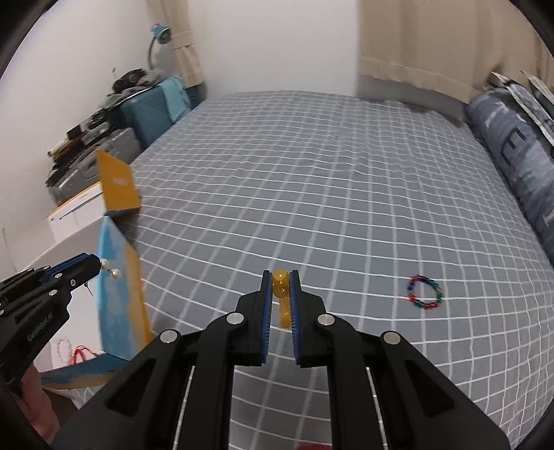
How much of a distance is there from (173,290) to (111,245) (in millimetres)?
125

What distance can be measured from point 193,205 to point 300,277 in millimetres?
300

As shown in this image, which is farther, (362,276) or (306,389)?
(362,276)

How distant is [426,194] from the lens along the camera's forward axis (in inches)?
17.61

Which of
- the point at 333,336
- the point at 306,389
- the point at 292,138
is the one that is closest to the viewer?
the point at 333,336

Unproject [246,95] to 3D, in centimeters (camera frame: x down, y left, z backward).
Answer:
(-67.0, 18.5, -93.6)

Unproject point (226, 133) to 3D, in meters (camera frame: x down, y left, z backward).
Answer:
(-0.346, 0.213, -0.732)

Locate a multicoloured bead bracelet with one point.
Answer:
(425,293)

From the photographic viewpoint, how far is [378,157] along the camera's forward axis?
0.567 metres

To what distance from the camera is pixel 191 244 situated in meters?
0.374

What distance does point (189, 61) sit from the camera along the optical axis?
2.549 feet

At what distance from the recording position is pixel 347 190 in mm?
467

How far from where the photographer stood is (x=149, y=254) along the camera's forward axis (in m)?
0.358

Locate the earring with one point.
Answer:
(115, 274)

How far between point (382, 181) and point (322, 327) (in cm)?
50.1

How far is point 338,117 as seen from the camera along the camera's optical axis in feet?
2.443

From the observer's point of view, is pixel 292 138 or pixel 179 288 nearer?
pixel 179 288

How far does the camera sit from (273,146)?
2.087 feet

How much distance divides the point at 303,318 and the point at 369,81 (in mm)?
1072

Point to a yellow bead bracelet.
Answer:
(282, 301)
